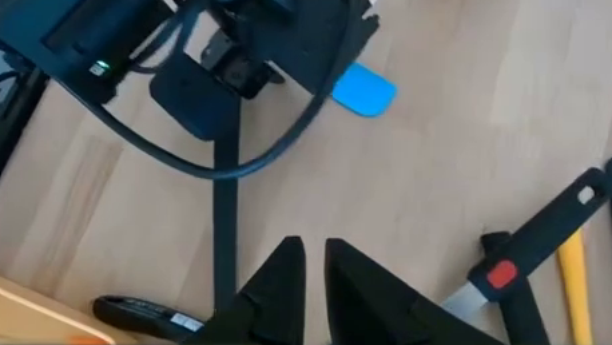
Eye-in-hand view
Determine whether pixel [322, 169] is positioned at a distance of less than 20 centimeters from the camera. No.
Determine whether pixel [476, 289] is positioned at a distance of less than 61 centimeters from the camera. Yes.
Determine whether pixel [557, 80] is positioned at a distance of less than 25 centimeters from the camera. No.
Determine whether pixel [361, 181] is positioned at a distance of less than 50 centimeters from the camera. Yes.
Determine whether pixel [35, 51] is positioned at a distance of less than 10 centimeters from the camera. No.
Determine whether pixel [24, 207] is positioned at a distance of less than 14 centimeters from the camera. No.
